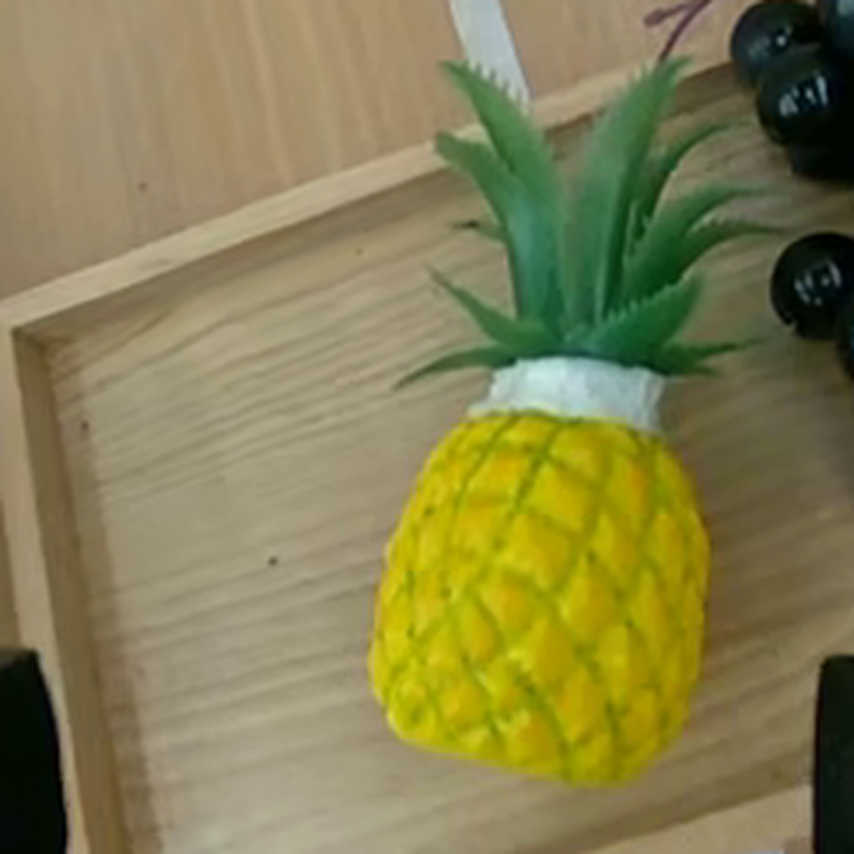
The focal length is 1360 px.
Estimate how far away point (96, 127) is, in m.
0.351
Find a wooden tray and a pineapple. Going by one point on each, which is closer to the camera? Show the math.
Wooden tray: at (208, 446), depth ~ 30.8 cm
Pineapple: at (544, 593), depth ~ 22.3 cm
Compare the depths: 22.3 < 30.8
Answer: pineapple
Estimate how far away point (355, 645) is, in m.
0.287
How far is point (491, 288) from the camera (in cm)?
30.4
